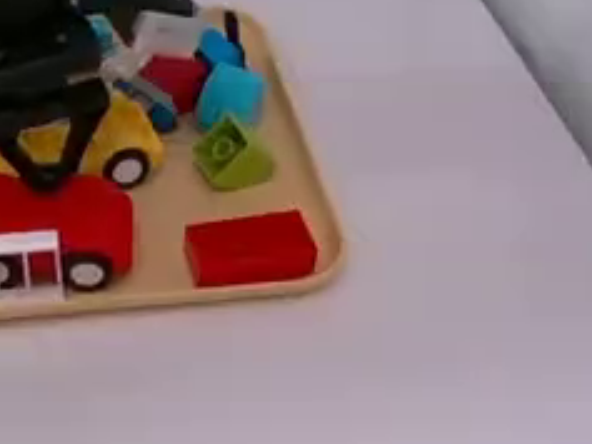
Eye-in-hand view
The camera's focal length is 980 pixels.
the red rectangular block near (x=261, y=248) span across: 1.4in
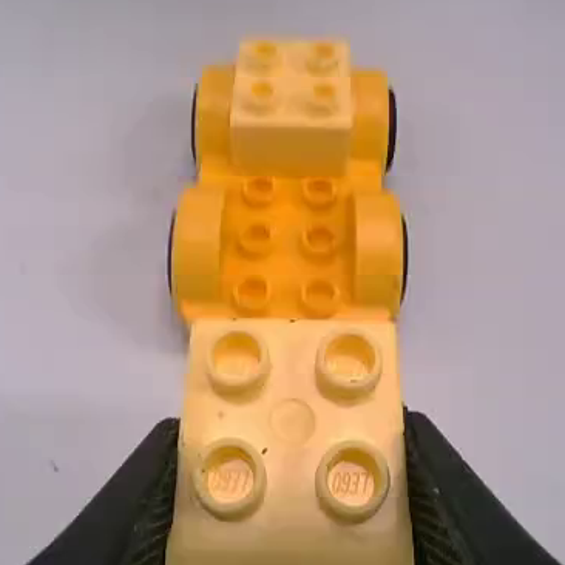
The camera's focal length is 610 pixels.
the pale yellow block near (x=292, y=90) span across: 1.3in
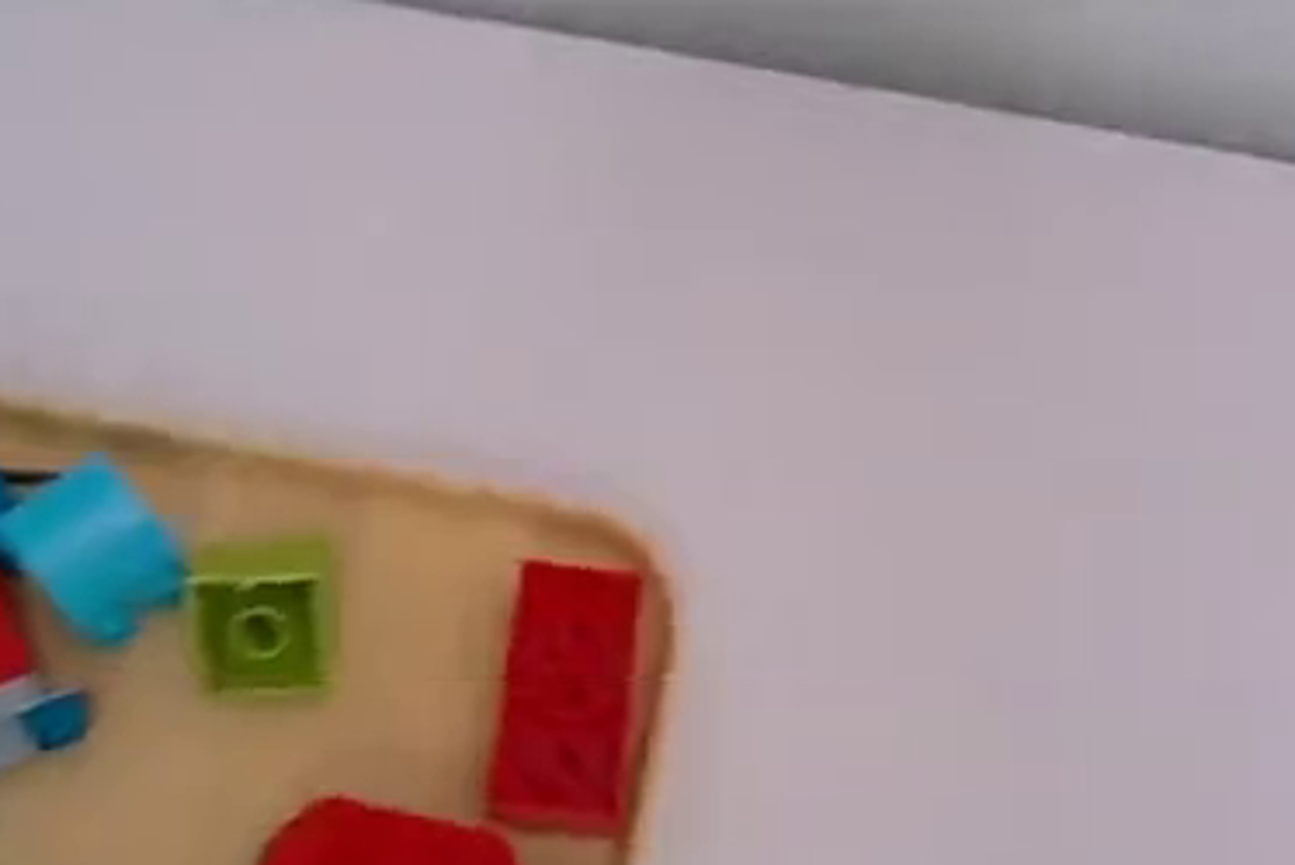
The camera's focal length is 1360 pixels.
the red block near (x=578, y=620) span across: 1.2in
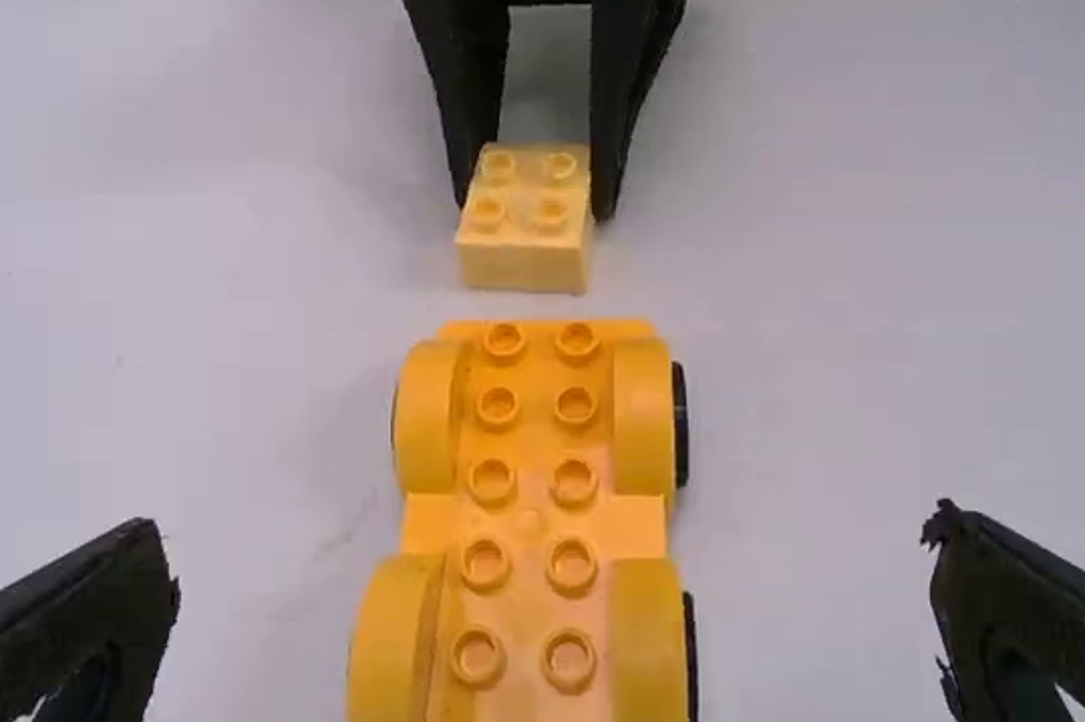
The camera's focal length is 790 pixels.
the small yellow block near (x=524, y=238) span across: 1.3in
